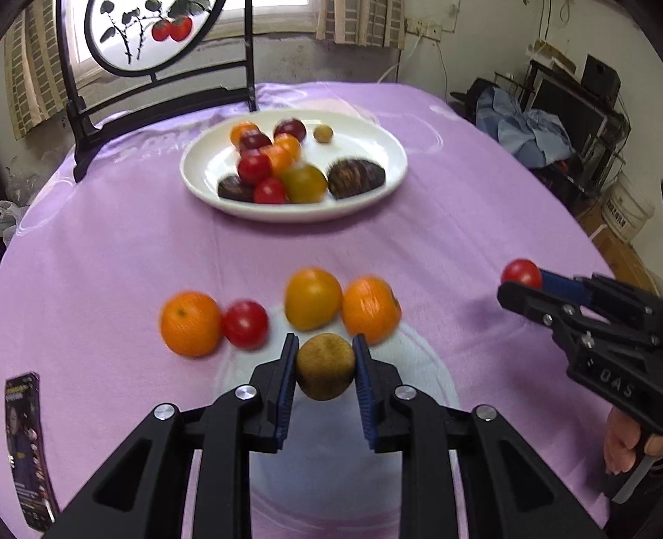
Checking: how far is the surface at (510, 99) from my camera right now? 32.0 in.
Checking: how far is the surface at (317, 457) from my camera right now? 5.0 in.
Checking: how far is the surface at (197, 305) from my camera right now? 5.9 in.
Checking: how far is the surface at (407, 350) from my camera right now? 6.9 in.
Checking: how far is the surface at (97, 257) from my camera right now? 7.7 in.
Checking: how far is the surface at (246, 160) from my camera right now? 8.2 in.
